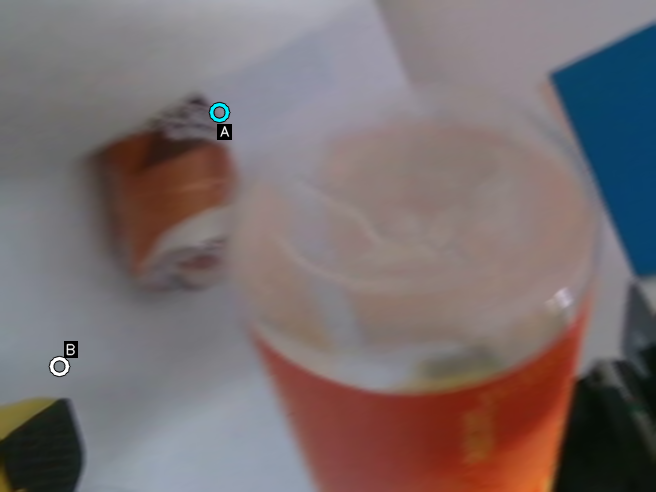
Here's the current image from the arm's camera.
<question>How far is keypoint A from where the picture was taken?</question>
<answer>roughly 399 millimeters</answer>
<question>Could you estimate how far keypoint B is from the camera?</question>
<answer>roughly 269 millimeters</answer>
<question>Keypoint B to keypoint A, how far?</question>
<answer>roughly 193 millimeters</answer>
